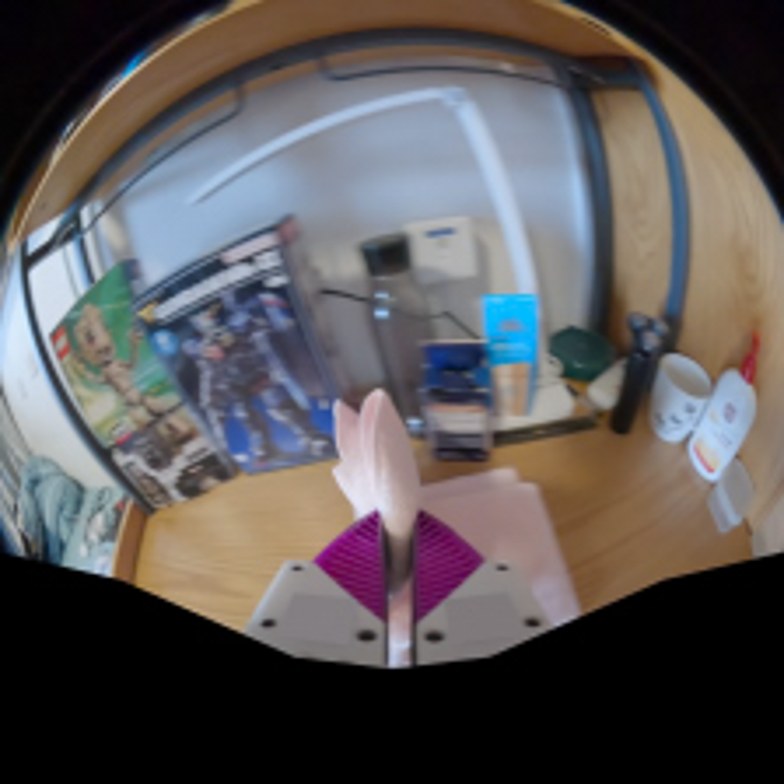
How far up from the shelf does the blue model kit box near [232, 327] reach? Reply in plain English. It stands 11.7 inches high.
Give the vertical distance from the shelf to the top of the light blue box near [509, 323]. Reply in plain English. Its top is 7.2 inches up.
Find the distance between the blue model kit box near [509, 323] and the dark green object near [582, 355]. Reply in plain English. Around 8.7 inches, point to point.
